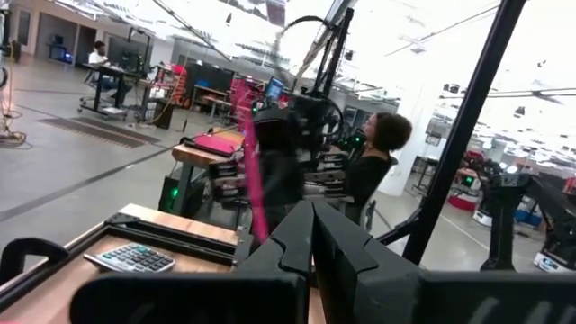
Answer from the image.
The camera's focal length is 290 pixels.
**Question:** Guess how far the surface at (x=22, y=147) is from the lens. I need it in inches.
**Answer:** about 125.9 inches

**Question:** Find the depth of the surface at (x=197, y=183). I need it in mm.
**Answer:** about 2111 millimeters

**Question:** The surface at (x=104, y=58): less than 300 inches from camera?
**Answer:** yes

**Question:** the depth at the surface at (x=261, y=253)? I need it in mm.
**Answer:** about 65 millimeters

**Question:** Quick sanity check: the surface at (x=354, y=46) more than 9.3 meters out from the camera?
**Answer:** no

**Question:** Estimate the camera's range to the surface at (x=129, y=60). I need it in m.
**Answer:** about 4.891 meters

